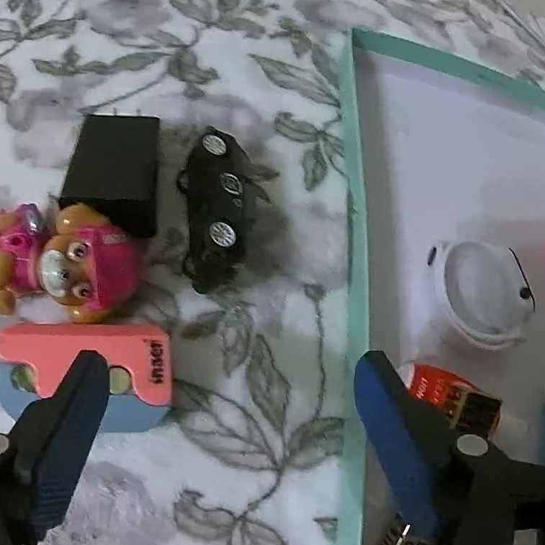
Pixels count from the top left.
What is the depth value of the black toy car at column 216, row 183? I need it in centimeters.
Depth: 17.9 cm.
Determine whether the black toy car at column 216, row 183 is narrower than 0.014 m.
No.
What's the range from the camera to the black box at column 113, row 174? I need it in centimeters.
I'd say 17.9 cm.
